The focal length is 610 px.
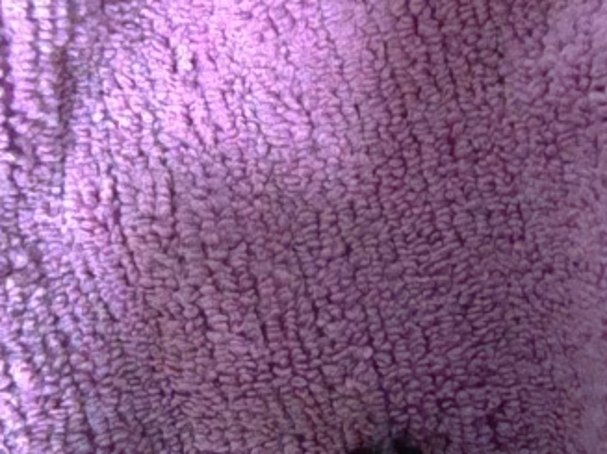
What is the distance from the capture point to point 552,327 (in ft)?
0.29

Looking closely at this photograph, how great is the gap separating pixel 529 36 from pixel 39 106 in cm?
7.0

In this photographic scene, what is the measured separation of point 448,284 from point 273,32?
44 millimetres

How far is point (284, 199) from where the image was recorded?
0.293 feet

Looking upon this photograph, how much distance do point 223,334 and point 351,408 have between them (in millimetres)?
22

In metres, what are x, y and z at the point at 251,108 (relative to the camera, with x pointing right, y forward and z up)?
(-0.007, 0.089, 0.017)

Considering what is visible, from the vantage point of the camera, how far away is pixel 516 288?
0.289 ft

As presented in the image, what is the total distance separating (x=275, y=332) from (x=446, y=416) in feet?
0.10

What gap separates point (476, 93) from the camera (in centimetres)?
8.7

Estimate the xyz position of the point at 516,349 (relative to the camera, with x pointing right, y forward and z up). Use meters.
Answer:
(0.033, 0.088, -0.019)

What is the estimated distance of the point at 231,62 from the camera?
0.09 meters

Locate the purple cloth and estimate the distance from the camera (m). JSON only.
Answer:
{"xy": [340, 189], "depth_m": 0.088}

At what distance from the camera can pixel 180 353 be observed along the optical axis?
0.09m

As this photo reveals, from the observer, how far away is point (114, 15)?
0.297 feet

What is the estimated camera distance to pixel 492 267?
0.288 ft
